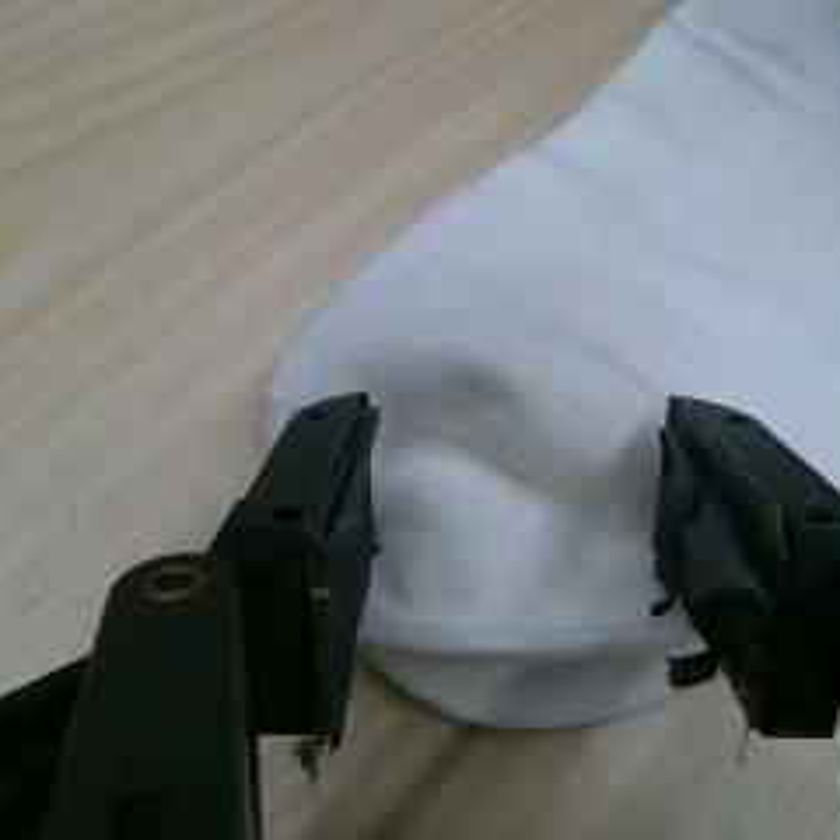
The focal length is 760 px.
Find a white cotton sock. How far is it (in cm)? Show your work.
Location: (729, 250)
Endpoints: (509, 159), (828, 478)
Size in the image = √((828 − 509)² + (478 − 159)²) = 451 px
Actual size ≈ 7.6 cm
Depth = focal length × actual size / size in the image = 760 × 7.6 / 451 = 12.8 cm
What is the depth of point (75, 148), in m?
0.14
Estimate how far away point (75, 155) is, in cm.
14.3
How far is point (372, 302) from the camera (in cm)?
10.9
